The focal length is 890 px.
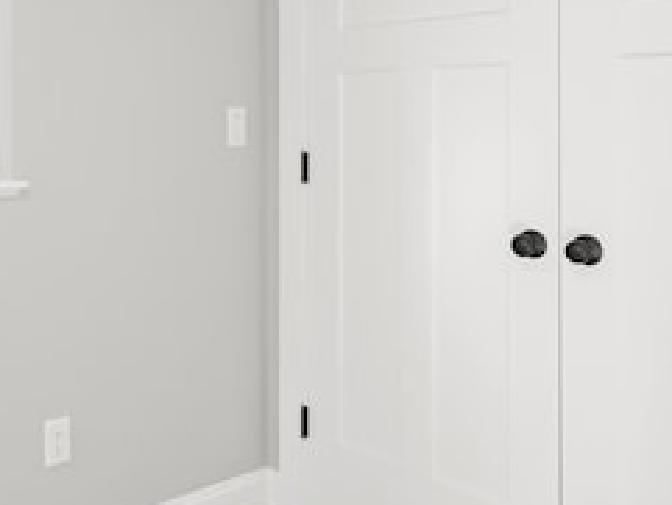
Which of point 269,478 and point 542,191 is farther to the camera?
point 269,478

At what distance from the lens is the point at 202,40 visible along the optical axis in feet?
8.30

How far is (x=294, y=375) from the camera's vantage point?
9.04 feet

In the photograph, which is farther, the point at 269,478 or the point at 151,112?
the point at 269,478

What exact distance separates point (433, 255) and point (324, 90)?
1.84 ft

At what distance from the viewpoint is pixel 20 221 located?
2.14 metres

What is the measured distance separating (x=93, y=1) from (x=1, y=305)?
2.71 ft

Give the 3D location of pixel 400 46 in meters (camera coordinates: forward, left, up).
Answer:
(2.38, -0.16, 0.55)

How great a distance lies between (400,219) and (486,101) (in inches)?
15.5

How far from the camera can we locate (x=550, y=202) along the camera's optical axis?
2189 mm

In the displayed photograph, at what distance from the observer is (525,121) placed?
220cm

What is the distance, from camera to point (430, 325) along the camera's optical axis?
243 cm

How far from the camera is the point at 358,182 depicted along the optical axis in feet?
8.30

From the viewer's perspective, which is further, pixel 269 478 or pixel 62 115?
pixel 269 478

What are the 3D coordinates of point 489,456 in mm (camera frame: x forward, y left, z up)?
(2359, -343, -476)

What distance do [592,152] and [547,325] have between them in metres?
0.41

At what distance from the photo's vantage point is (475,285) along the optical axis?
92.0 inches

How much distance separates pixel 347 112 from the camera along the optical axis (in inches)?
99.4

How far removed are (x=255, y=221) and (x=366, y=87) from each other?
1.87ft

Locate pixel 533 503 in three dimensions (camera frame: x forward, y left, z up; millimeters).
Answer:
(2297, -428, -563)

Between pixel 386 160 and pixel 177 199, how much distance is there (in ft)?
1.94
